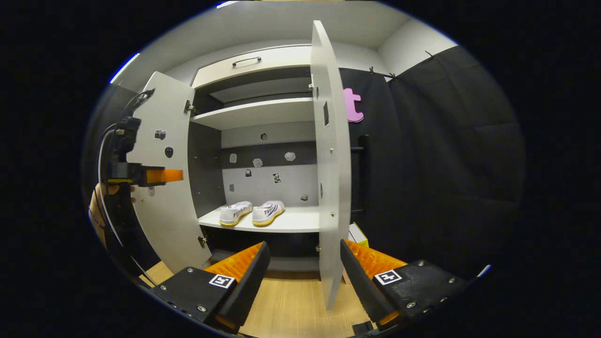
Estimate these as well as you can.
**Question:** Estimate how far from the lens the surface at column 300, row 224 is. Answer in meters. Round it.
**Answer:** 0.49 m

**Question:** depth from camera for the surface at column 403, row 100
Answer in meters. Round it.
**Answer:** 0.81 m

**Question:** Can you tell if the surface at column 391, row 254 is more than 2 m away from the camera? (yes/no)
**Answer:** No

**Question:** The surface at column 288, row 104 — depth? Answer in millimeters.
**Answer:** 470 mm

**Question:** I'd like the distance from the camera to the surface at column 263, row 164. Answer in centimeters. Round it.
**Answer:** 72 cm

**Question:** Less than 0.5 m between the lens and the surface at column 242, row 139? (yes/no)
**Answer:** No

